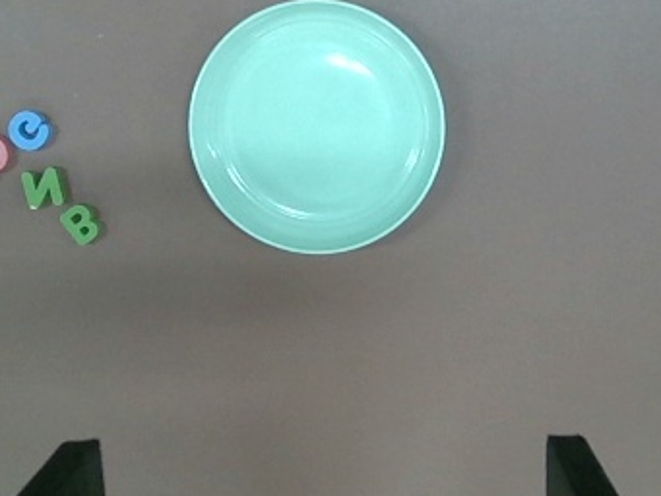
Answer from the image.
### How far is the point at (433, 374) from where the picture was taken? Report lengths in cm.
64.5

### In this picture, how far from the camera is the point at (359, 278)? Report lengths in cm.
62.9

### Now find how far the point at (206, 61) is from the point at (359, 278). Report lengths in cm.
21.4

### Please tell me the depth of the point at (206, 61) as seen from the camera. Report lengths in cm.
56.6

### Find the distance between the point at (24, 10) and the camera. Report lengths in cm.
59.4

